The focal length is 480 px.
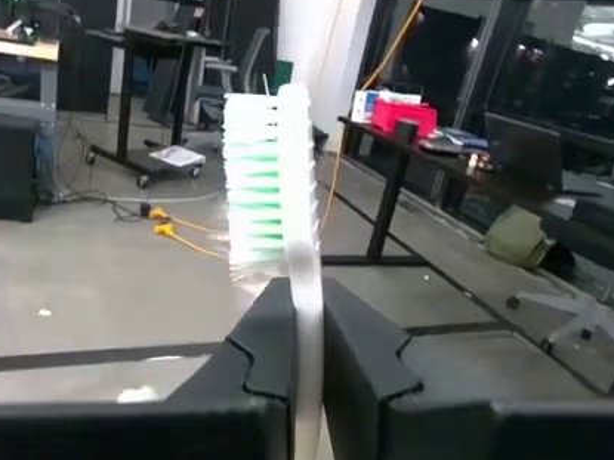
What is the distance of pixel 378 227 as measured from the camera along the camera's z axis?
8.736 feet

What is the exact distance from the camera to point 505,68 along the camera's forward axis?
3.70m

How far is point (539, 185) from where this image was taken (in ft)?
5.38

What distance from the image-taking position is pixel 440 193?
157.79 inches

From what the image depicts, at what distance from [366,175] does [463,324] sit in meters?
2.39

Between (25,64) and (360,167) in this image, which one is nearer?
(25,64)

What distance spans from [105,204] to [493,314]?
215.8cm

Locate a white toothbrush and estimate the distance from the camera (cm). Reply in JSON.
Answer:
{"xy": [268, 178], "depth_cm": 9.8}

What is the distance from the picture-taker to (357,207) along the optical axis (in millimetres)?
3560

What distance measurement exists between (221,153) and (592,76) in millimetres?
2701

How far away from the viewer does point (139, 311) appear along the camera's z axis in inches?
72.11

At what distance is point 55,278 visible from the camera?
1.89 m

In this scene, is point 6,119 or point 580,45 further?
point 580,45

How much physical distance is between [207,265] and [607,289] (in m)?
2.03

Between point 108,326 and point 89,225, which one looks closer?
point 108,326

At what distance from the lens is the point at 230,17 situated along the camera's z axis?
320.0cm

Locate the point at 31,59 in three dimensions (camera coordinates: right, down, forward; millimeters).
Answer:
(-1368, -847, 2243)

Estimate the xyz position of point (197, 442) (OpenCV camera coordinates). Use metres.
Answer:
(-0.008, 0.015, 0.034)
